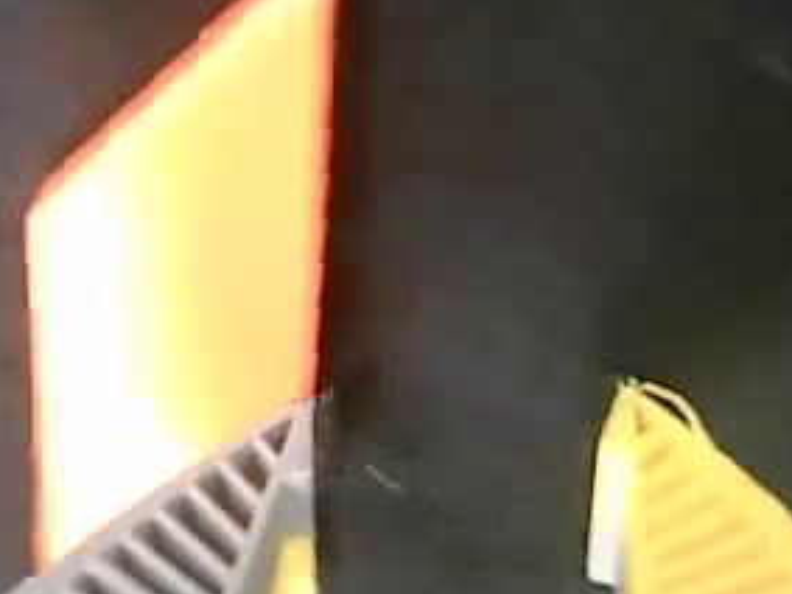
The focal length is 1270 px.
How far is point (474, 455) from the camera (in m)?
0.14
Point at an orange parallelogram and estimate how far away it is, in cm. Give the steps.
Pixel: (186, 250)
Edges: (25, 238), (327, 254)
Apparent size = √((327 - 25)² + (254 - 238)²) = 302 px
Physical size ≈ 3.0 cm
Depth = focal length · physical size / apparent size = 1270 · 3.0 / 302 = 12.6 cm
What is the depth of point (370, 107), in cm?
12.3
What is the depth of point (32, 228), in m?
0.13
